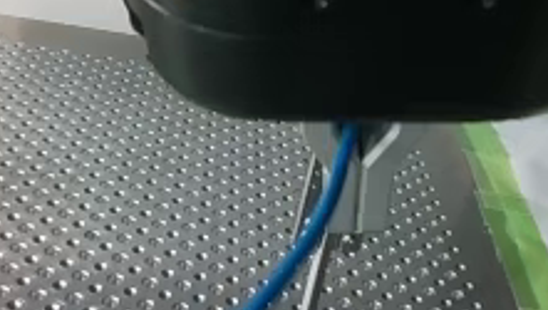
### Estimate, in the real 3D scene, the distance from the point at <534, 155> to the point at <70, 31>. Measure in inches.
18.2 inches

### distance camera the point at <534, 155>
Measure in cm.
69.6 centimetres

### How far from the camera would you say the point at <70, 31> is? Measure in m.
0.751 metres

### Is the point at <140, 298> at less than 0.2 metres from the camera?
no

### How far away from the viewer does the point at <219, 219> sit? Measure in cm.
52.0 centimetres

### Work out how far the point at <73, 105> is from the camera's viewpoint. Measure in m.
0.624 metres

